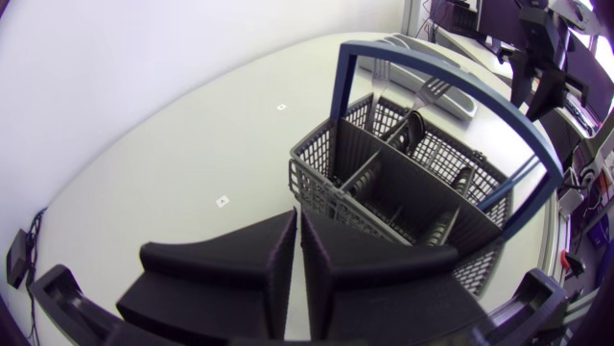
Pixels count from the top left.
(1) Find the depth of the spot at column 188, row 316.
A) 2.8 cm B) 5.0 cm
Solution: A
(2) How far apart, point to point, are the spot at column 430, row 220 and the spot at column 307, row 126?
A) 7.4 cm B) 27.3 cm C) 11.4 cm D) 17.6 cm
Solution: B
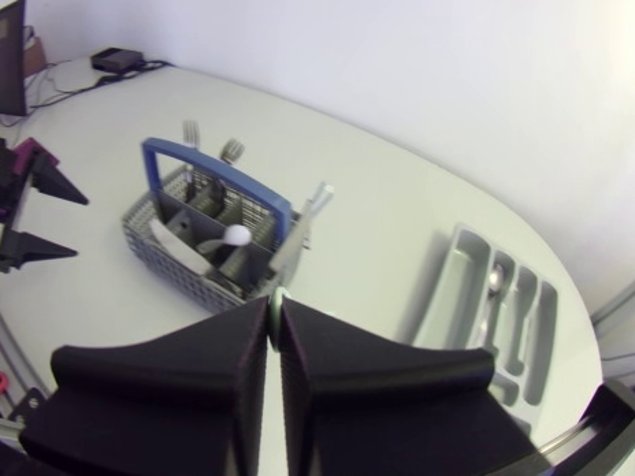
(3) Find the depth of the spot at column 493, row 28.
A) 27.9 cm B) 46.8 cm
Solution: B
(4) How far apart, point to point, are the spot at column 468, row 342 and the spot at column 312, row 80?
A) 72.3 cm B) 33.1 cm
Solution: A
